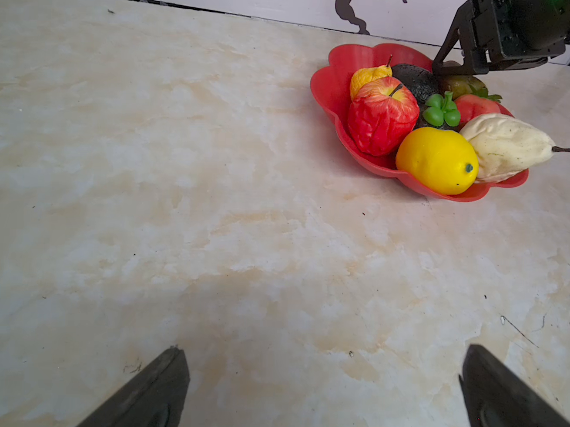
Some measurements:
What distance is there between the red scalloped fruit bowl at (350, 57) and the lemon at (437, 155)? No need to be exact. Approximately 0.19 meters.
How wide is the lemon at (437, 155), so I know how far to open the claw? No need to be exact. Best guess: 0.07 meters.
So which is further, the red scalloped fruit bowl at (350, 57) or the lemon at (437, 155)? The red scalloped fruit bowl is deeper.
